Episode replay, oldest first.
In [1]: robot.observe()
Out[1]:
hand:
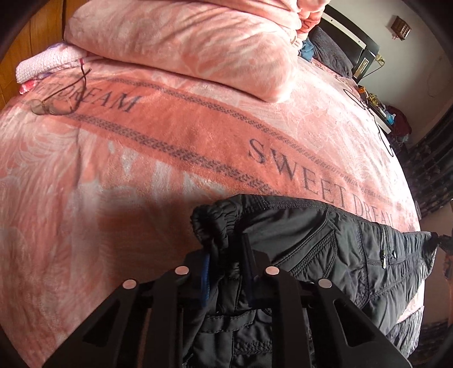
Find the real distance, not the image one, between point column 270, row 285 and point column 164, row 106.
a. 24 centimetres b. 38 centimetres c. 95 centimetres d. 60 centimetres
a.
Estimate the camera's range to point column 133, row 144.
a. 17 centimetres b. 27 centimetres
a.
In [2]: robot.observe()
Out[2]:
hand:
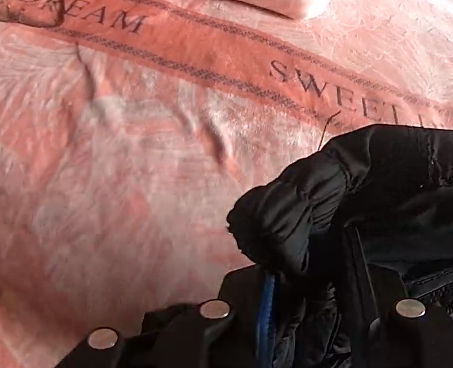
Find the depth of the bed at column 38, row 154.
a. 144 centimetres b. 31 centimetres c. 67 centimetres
b.
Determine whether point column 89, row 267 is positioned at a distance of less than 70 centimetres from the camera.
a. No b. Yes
b.
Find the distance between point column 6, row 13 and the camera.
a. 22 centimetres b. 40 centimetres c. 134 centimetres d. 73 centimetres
b.
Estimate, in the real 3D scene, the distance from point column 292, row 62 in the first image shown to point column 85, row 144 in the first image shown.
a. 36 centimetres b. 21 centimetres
a.
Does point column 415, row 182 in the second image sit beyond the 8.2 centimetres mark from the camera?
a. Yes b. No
a.
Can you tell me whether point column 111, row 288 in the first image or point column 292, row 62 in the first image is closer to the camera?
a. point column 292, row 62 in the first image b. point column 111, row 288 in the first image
b.
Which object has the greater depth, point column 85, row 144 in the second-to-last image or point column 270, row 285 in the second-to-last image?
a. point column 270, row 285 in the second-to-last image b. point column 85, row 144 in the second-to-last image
b.
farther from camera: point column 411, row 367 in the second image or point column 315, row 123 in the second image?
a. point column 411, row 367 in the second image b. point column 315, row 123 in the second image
b.
